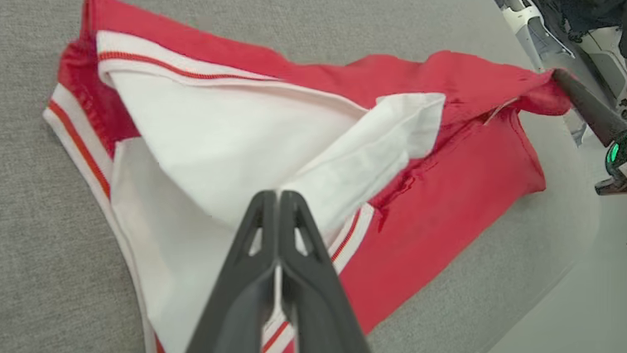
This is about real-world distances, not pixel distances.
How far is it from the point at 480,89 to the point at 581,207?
0.958ft

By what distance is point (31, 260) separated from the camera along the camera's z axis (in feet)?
0.47

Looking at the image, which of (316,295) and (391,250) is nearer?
(316,295)

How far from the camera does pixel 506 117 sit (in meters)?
0.42

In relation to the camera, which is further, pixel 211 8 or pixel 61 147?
pixel 211 8

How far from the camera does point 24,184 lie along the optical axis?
0.15 meters

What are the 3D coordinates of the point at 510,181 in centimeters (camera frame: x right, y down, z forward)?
(18.1, 0.5, 39.6)

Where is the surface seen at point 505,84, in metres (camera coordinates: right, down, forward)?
(0.165, -0.079, 0.371)

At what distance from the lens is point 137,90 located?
0.491 feet

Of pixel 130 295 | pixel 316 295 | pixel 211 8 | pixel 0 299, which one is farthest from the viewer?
pixel 211 8

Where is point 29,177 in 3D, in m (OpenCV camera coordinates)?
(-0.117, 0.000, 0.153)

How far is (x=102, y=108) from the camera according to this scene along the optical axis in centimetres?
16.7

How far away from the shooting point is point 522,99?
39.0 cm

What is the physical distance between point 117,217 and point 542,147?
19.96 inches

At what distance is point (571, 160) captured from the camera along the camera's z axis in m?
0.58

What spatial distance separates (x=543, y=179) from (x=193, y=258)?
39.7cm

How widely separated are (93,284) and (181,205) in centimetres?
4.9

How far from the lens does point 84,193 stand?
0.541 feet

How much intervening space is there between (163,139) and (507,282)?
343 mm

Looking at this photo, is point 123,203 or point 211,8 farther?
point 211,8

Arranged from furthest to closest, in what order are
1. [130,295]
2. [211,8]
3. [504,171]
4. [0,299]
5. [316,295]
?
[504,171]
[211,8]
[130,295]
[0,299]
[316,295]

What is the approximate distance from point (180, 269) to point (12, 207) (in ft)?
0.24

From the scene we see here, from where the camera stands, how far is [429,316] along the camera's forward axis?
0.29 metres
